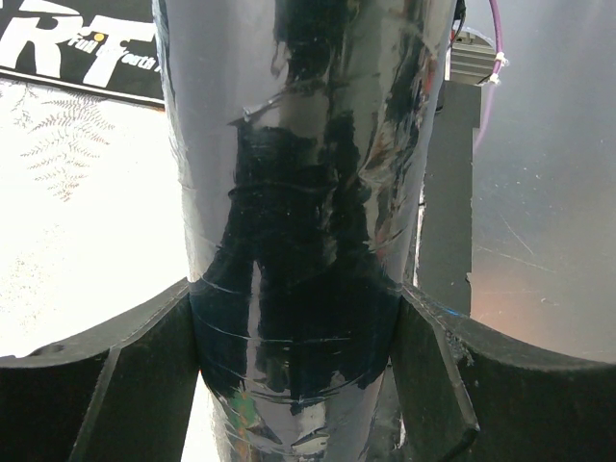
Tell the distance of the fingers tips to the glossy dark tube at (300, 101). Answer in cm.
Around 9.0 cm, I'd say.

